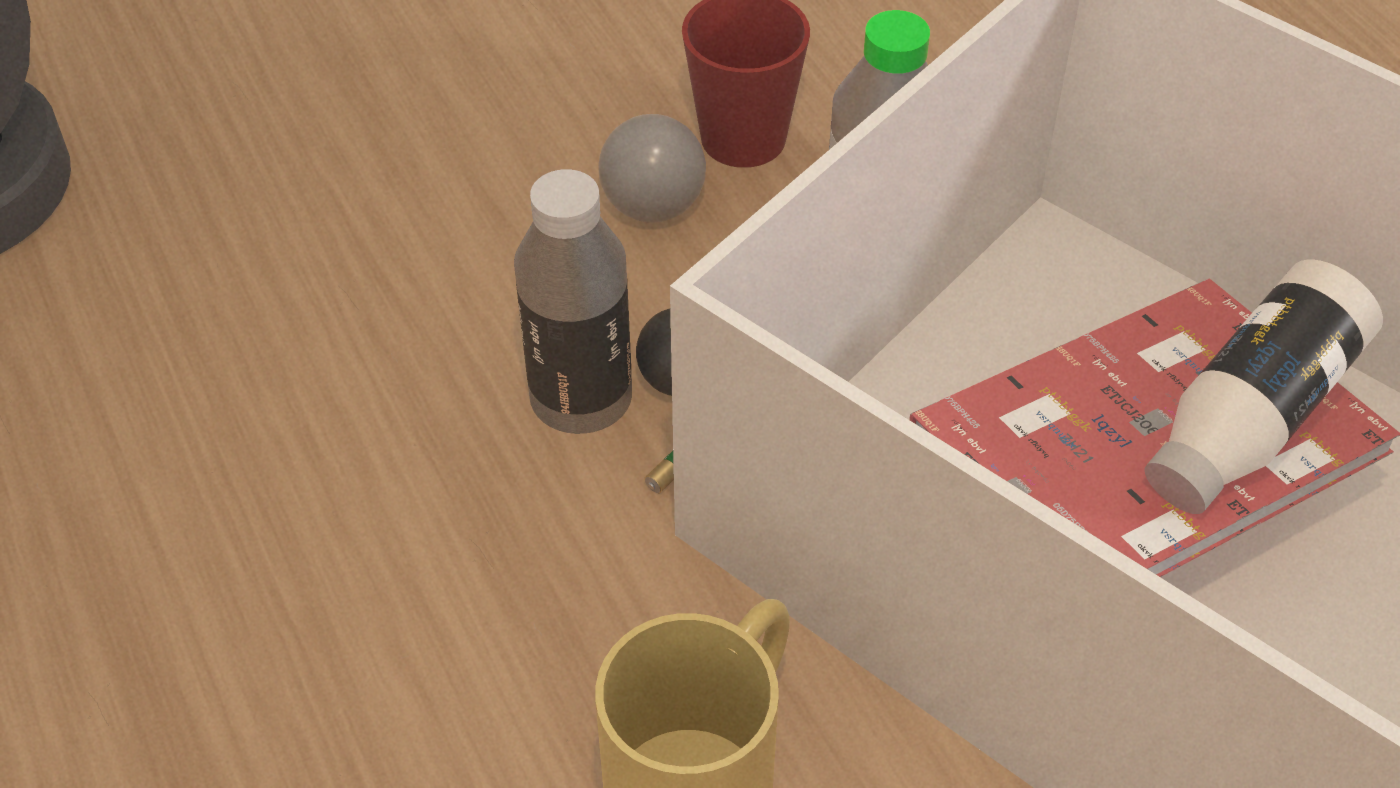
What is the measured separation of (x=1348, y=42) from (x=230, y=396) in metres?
0.67

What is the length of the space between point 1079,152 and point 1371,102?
171 mm

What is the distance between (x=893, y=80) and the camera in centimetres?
85.3

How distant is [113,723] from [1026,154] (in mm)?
518

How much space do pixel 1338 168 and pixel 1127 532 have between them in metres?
0.21

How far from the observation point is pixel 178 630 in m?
0.81

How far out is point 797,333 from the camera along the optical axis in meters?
0.82

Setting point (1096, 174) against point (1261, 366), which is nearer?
point (1261, 366)

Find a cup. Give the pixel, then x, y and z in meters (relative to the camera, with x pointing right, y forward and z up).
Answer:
[740,97], at (0.021, 0.955, 0.155)

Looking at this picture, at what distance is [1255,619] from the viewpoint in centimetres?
81.4

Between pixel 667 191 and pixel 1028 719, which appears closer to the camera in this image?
pixel 1028 719

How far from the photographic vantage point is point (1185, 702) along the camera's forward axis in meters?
0.65

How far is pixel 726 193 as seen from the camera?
3.251ft

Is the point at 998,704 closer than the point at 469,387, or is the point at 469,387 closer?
the point at 998,704

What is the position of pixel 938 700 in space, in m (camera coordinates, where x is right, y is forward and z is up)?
(0.101, 0.775, -0.130)

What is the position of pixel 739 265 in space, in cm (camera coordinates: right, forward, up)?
(1.6, 74.1, 5.2)

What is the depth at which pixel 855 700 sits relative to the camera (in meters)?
0.79

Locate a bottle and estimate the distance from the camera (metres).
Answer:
(573, 307), 0.815 metres

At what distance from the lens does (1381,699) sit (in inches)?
31.05
